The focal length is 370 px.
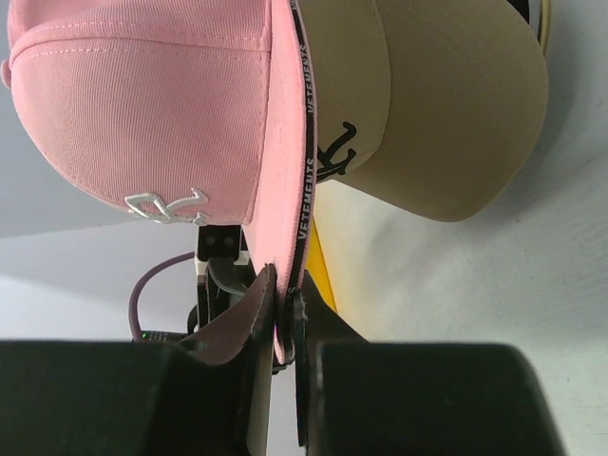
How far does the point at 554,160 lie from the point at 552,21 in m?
0.074

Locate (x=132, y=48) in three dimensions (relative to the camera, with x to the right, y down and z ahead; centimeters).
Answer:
(-6.3, -6.8, 13.5)

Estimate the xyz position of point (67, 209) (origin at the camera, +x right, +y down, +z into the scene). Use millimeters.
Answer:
(-583, -60, 909)

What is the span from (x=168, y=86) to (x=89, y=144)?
0.039 metres

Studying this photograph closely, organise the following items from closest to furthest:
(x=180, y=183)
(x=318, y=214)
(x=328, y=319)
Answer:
(x=328, y=319), (x=180, y=183), (x=318, y=214)

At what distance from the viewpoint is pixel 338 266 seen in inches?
25.62

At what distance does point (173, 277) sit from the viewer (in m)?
0.980

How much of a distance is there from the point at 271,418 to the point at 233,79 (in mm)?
892

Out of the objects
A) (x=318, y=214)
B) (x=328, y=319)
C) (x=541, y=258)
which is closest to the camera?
(x=328, y=319)

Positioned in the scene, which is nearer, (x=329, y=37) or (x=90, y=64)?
(x=90, y=64)

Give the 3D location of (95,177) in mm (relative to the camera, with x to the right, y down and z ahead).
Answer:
(-88, -24, 155)

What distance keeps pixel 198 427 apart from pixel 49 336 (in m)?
1.045

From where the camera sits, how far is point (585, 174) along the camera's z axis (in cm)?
19.5

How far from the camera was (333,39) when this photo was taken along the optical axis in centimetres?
17.6

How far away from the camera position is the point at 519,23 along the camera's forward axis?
185 mm

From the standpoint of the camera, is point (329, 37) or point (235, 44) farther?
point (329, 37)

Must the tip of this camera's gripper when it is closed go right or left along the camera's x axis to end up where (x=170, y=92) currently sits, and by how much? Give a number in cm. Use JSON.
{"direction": "left", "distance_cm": 4.6}

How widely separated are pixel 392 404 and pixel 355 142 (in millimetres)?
187

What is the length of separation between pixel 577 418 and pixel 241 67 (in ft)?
0.882

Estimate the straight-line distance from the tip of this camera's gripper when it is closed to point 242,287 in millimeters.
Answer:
156

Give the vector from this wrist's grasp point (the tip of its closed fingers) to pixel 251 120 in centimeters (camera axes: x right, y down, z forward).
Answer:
(-1.6, -6.5, 0.9)

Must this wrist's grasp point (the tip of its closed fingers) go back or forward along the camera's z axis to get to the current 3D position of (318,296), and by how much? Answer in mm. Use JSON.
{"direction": "back", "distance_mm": 41}

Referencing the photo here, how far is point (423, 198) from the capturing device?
0.247 metres

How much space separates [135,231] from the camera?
3.329 ft

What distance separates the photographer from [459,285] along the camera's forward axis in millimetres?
318

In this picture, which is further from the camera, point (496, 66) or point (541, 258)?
point (541, 258)

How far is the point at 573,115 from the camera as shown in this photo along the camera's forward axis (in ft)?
0.645
